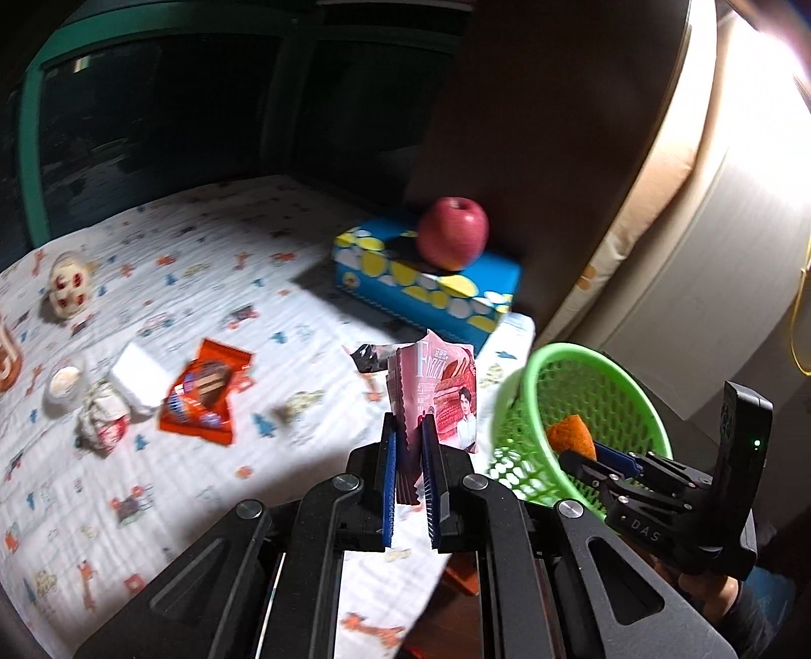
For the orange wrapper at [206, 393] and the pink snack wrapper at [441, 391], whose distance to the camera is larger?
The orange wrapper.
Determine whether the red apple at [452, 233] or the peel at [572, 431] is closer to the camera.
The peel.
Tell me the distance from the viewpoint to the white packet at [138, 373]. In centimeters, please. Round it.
Approximately 21 centimeters.
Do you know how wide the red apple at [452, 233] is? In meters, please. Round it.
Approximately 0.08 meters.
